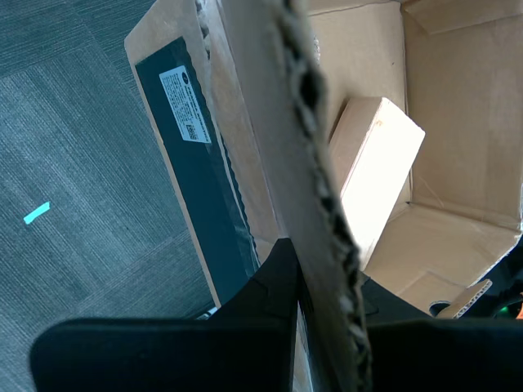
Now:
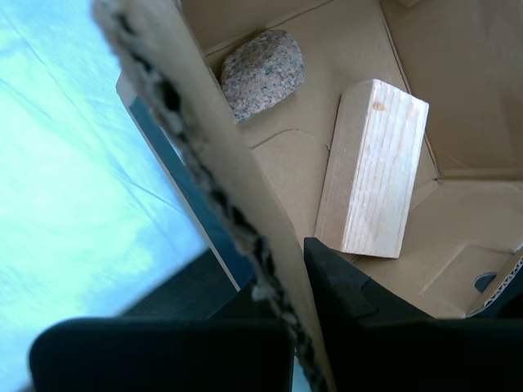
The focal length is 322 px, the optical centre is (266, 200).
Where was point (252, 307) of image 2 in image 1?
on the gripper
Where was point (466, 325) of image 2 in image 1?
on the gripper
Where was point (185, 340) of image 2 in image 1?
on the gripper
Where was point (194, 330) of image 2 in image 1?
on the gripper
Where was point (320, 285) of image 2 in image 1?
on the gripper
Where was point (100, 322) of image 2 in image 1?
on the gripper
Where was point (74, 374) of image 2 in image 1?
on the gripper
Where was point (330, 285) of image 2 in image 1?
on the gripper
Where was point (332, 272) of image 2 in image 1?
on the gripper
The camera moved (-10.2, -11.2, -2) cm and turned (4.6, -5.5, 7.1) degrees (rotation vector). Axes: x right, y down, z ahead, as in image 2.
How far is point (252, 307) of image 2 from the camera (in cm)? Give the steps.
Match in image 1: it moves with the camera, so can't triangulate
Depth by eye ≈ 6.0 cm
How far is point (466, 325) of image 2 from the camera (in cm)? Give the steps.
Match in image 1: it moves with the camera, so can't triangulate
Depth by eye ≈ 3.4 cm
